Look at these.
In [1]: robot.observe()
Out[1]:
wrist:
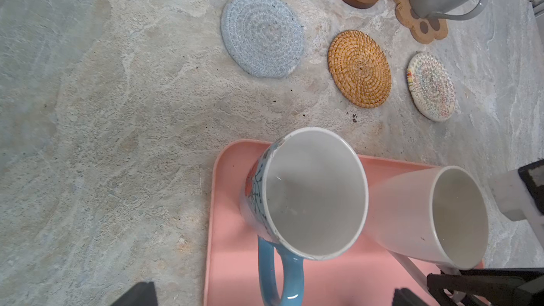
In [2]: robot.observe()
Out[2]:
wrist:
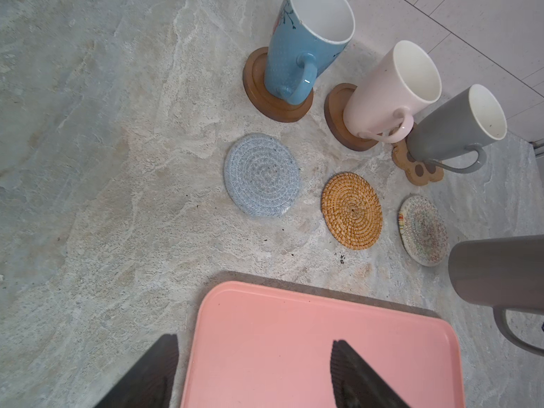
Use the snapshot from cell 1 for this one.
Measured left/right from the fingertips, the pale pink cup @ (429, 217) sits 0.127 m to the right.
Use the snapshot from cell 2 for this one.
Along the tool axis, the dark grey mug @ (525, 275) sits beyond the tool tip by 0.122 m.
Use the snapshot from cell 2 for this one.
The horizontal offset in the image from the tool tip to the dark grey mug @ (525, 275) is 0.278 m to the right.
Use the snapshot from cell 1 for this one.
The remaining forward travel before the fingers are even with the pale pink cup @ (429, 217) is 0.100 m.
